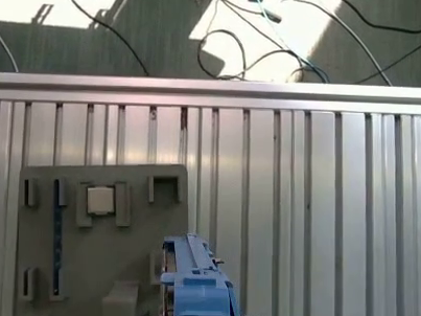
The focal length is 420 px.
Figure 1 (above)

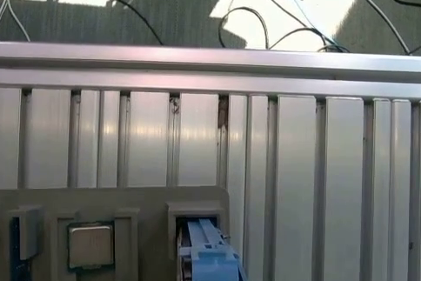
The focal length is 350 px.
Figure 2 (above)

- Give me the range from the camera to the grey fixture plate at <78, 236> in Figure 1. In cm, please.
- I'd say 50.7cm.
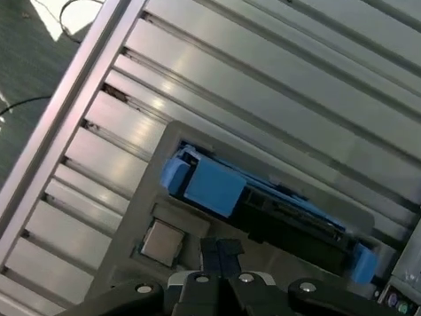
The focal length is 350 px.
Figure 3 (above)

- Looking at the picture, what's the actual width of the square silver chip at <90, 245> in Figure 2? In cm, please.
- 3.4cm, roughly.
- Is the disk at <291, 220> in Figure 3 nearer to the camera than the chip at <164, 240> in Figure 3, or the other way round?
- That's the disk.
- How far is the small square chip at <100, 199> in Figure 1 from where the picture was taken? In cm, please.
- 50.3cm.
